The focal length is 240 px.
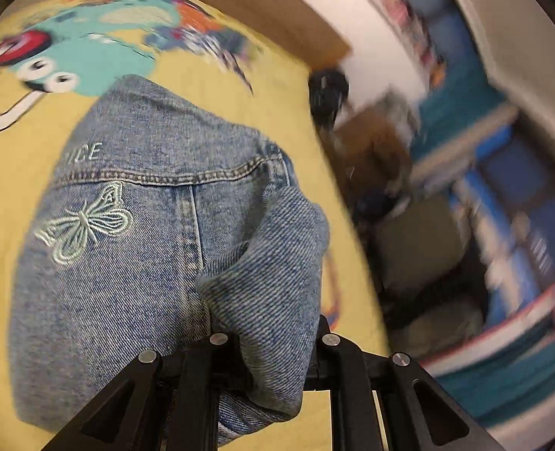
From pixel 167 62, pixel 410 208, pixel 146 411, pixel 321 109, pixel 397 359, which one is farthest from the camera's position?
pixel 321 109

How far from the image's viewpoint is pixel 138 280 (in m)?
0.126

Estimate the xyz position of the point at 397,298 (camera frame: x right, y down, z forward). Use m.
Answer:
(0.599, 0.358, 1.021)

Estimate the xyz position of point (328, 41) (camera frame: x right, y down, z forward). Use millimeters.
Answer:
(333, -1180, 1144)

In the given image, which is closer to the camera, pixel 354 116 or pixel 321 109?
pixel 321 109

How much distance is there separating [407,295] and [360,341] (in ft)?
2.346

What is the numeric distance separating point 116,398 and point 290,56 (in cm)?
147.1

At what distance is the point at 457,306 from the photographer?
34.34 inches

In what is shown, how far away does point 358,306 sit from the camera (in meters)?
0.506

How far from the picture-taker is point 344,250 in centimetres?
59.5

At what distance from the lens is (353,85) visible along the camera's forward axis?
1461mm

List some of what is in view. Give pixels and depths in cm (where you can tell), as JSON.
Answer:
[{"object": "denim jacket", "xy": [127, 250], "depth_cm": 13.0}, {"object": "embroidered butterfly", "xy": [81, 227]}]

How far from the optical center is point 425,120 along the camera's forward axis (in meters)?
1.472

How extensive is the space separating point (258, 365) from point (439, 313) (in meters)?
1.265

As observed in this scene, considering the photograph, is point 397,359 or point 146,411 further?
point 397,359

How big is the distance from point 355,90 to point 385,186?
775 millimetres

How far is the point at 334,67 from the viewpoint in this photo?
126.2cm

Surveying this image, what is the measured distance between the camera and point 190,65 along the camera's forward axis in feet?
1.679
